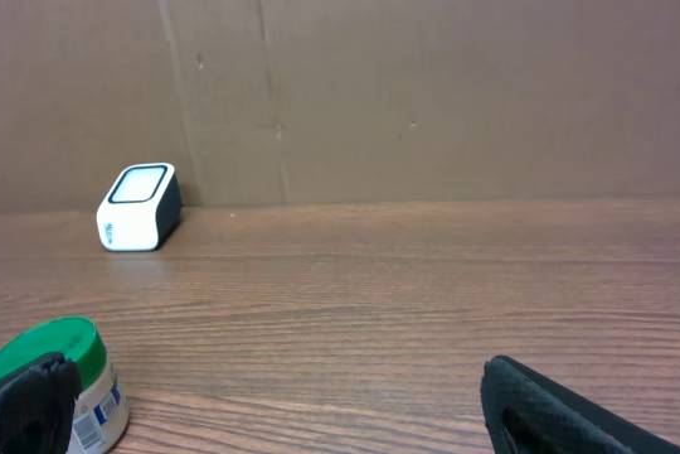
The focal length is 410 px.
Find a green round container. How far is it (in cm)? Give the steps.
Position in the image: (66, 334)
Endpoints: (7, 345), (106, 356)
Apparent span = √((106 - 7)² + (356 - 345)²) = 100 px
True span ≈ 6.8 cm
Depth = focal length × true span / apparent span = 410 × 6.8 / 100 = 27.9 cm
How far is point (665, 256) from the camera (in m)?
0.42
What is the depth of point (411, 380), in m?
0.32
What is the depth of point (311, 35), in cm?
54.1
